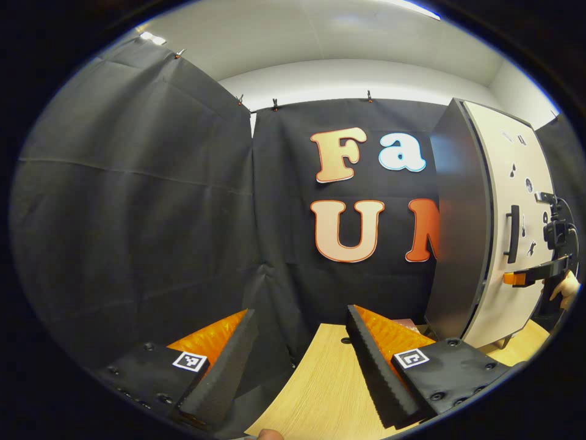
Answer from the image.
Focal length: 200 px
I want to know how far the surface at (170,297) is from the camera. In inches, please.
The depth is 17.1 inches.
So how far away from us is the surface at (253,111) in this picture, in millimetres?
The camera is 1006 millimetres from the surface at (253,111).
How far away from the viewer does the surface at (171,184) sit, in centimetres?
48.0 centimetres, roughly.
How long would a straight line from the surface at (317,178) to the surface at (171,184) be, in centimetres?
Approximately 61.9 centimetres.
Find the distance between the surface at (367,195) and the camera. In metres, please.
The depth is 0.787 metres.
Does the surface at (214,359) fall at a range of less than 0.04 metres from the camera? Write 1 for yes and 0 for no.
0
